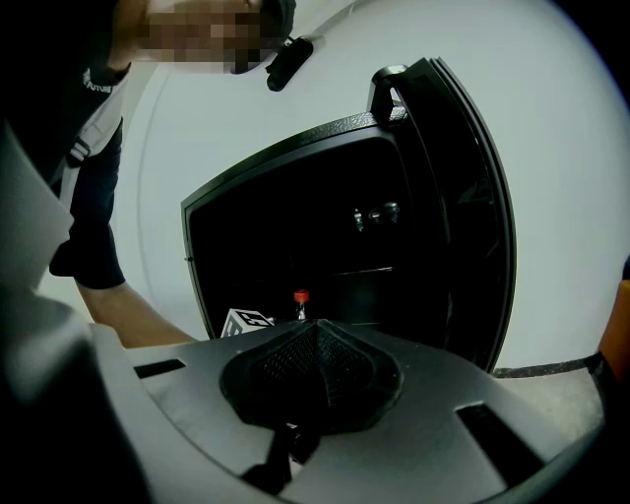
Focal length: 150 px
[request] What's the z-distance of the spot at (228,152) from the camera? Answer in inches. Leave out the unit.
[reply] 22.0
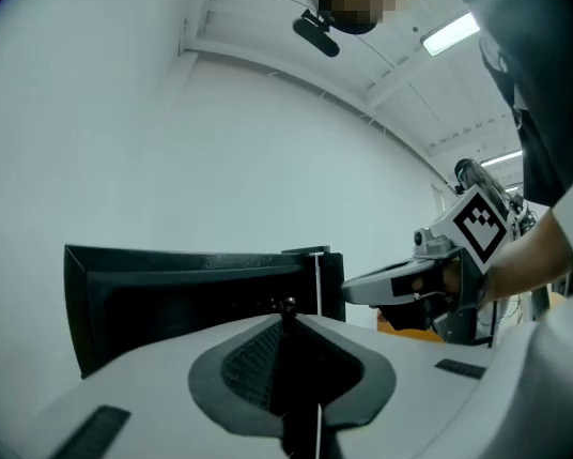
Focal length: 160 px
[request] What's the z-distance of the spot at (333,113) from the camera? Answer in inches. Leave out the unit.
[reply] 56.6
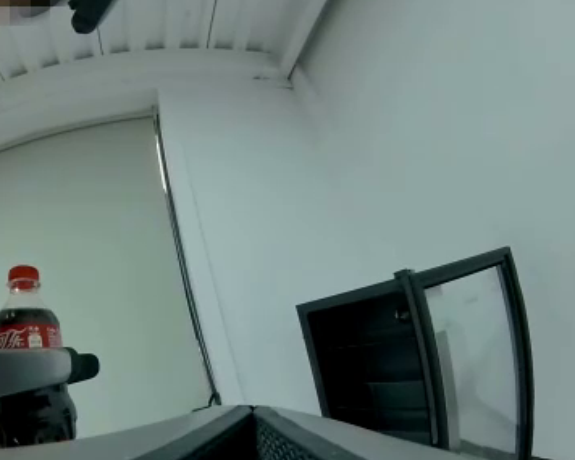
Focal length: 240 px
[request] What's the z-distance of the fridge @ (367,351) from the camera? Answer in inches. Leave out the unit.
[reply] 34.9
